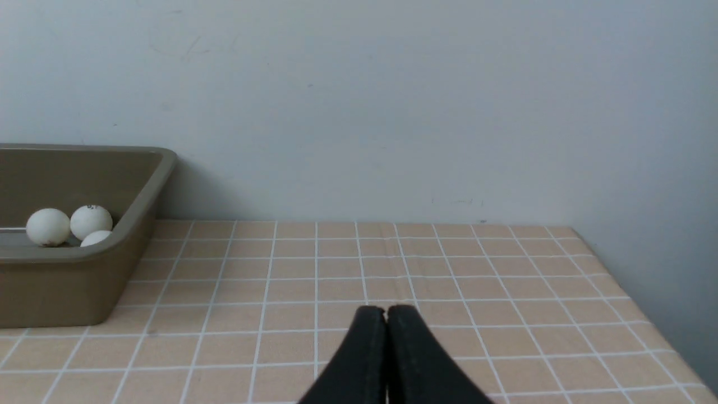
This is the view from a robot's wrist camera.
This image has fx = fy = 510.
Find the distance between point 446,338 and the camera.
446 mm
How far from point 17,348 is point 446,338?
352 mm
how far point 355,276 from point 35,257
277 mm
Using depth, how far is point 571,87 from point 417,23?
189 mm
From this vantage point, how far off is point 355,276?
525 mm
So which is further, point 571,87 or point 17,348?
Point 571,87
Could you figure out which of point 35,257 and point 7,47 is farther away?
Point 7,47
